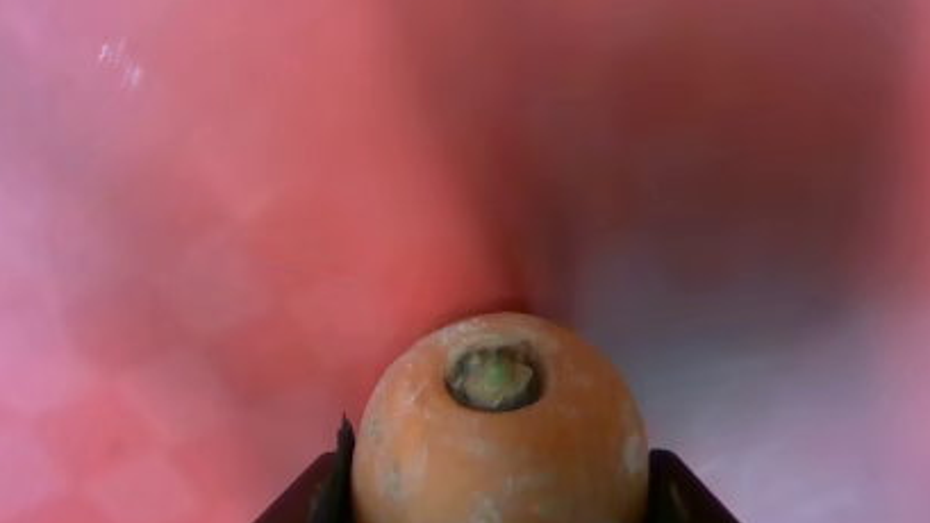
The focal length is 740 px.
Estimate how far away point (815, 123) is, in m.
0.11
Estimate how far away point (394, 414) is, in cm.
8.4
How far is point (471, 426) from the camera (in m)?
0.08
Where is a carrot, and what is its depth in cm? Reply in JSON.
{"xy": [499, 469], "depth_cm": 7.8}
